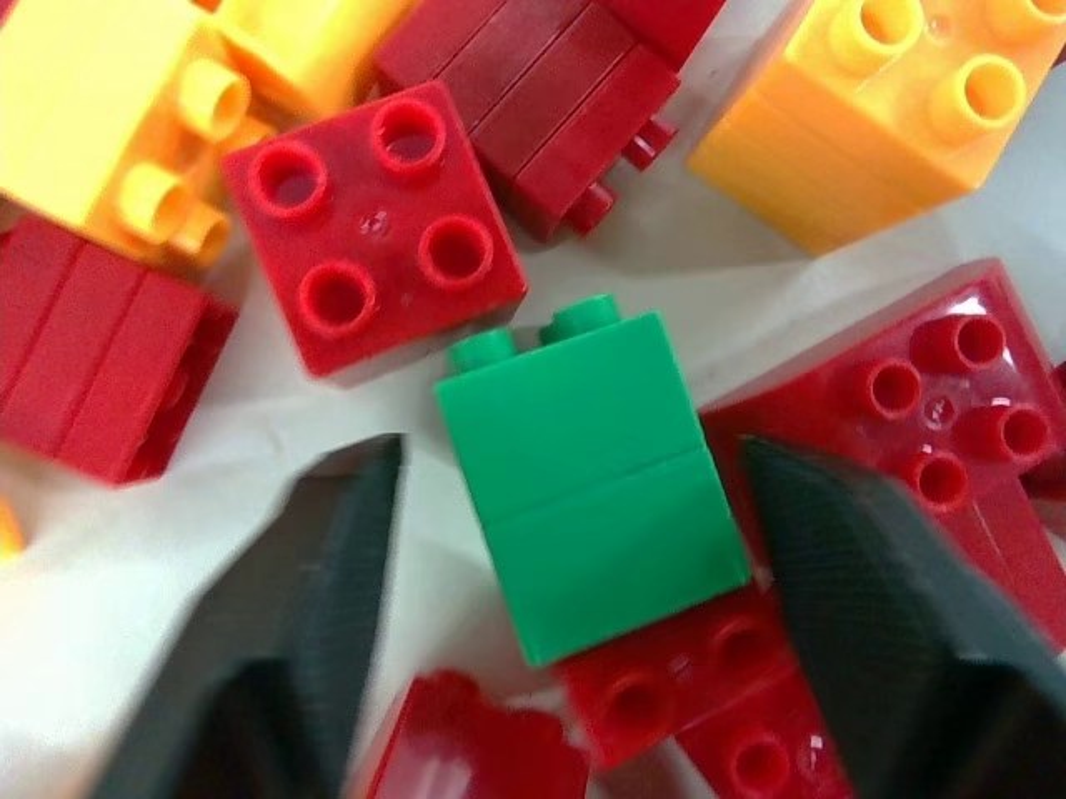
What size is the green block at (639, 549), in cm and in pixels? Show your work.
Real size ≈ 3.1 cm
Endpoints: (507, 599), (730, 516)
Size in the image = √((730 − 507)² + (599 − 516)²) = 238 px
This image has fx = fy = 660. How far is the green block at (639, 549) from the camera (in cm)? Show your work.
Depth = focal length × real size / size in the image = 660 × 3.1 / 238 = 8.6 cm
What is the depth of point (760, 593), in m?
0.09
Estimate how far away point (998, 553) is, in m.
0.10
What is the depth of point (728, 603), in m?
0.09
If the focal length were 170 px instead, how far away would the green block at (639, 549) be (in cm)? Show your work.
Depth = focal length × real size / size in the image = 170 × 3.1 / 238 = 2.2 cm
